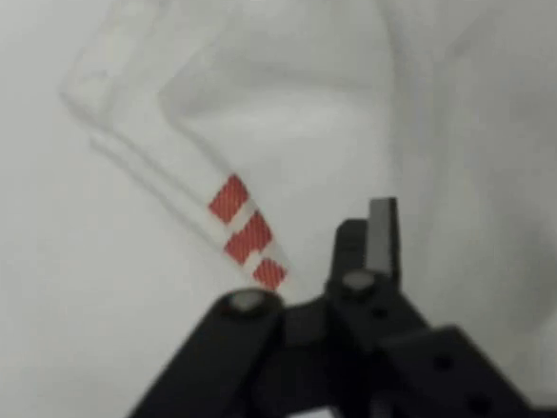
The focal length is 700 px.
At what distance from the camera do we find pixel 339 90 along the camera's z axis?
238mm

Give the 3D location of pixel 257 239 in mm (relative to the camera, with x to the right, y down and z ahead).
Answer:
(-7, 11, 263)

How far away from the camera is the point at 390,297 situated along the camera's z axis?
12.0 centimetres

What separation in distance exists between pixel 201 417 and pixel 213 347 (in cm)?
1.6

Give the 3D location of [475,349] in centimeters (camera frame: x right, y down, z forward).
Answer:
(2.8, 2.0, 9.7)

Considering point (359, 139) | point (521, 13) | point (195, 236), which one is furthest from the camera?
point (195, 236)

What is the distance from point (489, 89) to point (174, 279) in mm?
138

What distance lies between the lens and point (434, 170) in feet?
0.78

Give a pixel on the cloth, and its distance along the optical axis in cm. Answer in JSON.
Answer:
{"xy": [312, 55], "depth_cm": 23.7}

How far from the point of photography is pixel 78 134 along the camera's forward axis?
26.9cm

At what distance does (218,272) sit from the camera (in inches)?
10.69

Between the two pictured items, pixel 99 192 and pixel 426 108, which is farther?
pixel 99 192

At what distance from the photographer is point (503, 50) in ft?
0.71

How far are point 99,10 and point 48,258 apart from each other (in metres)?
0.10

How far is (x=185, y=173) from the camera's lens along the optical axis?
0.862ft

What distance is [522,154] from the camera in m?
0.23

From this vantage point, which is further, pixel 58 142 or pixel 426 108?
pixel 58 142
